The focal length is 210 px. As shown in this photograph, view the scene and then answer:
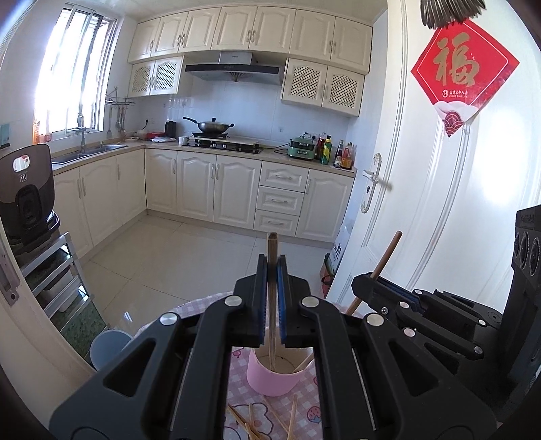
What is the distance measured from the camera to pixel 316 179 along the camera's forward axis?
173.8 centimetres

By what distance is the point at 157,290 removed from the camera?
1.14 metres

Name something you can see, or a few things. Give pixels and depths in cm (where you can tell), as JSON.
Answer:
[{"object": "rice cooker", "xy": [301, 149], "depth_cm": 178.7}, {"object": "white door", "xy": [439, 202], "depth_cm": 41.2}, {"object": "metal rack", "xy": [54, 270]}, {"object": "pink cup", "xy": [272, 382], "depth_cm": 19.1}, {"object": "blue bin", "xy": [108, 345]}, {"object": "pink checked tablecloth", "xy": [304, 403]}]

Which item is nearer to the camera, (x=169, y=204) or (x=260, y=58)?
(x=260, y=58)

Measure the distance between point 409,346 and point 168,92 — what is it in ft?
7.95

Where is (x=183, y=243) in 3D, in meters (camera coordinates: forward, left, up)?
(1.687, 0.775, -0.304)

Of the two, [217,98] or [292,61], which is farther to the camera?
[217,98]

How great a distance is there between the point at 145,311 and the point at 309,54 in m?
2.31

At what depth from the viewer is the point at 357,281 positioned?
14.0 cm

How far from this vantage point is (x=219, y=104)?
204.7 cm

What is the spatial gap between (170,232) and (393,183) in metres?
1.83

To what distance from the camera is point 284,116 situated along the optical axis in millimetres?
2058

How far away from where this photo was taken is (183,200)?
193.0 centimetres

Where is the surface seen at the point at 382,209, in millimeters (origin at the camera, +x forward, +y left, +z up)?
(701, -405, -3)

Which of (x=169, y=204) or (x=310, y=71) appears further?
(x=169, y=204)

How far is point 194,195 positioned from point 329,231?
132.5cm

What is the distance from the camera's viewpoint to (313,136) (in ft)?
6.89

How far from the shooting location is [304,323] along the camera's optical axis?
7.0 centimetres
